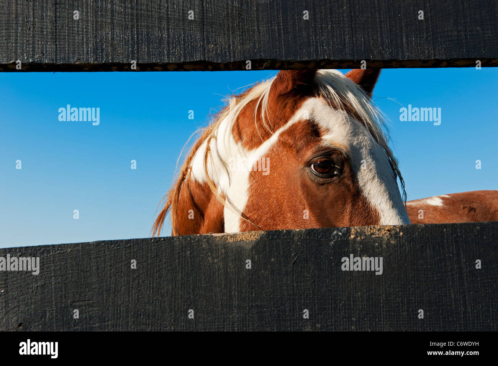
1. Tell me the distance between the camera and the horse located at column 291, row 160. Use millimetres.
About 832 mm from the camera.
